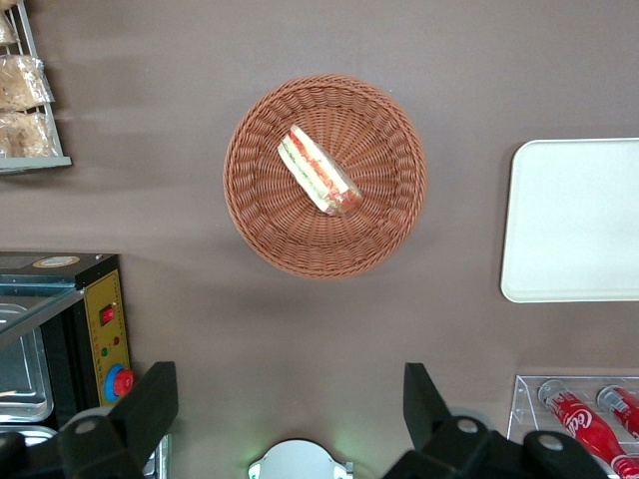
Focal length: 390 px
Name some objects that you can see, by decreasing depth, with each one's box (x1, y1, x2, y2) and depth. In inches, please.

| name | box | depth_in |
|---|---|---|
| white rectangular tray | [507, 375, 639, 479] | 28.0 |
| white rectangular tray | [501, 139, 639, 302] | 24.5 |
| red cola bottle | [538, 379, 639, 479] | 24.2 |
| round wicker basket | [224, 75, 426, 278] | 22.8 |
| bagged bread | [0, 112, 57, 158] | 22.5 |
| gray wire rack | [0, 0, 72, 175] | 22.1 |
| bagged bread | [0, 55, 53, 111] | 21.8 |
| wrapped sandwich | [278, 125, 363, 216] | 19.5 |

